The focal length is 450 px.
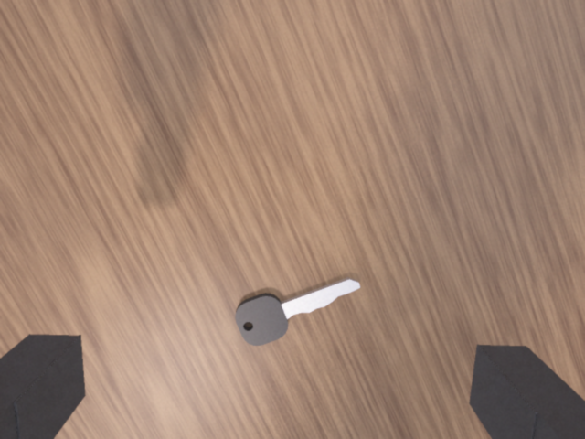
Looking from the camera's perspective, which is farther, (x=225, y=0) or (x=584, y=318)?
(x=584, y=318)

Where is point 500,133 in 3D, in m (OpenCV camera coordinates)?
(0.080, -0.033, 0.172)

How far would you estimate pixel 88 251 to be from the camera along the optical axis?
0.173 m

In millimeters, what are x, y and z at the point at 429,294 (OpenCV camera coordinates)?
(56, 31, 184)

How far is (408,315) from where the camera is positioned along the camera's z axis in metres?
0.186

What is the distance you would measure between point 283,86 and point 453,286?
0.105 metres

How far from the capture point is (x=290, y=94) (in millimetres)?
165

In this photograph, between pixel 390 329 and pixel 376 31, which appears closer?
pixel 376 31

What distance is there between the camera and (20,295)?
17.6cm

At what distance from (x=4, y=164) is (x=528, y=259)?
0.680 feet

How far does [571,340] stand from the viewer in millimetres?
192

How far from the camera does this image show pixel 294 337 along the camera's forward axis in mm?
185

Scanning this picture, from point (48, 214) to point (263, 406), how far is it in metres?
0.116

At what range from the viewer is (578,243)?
183 millimetres

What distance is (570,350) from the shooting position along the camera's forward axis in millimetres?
193

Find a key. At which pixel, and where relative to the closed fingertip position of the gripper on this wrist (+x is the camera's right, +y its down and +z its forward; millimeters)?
(278,312), offset (-2, -3, 60)

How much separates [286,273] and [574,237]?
0.388ft
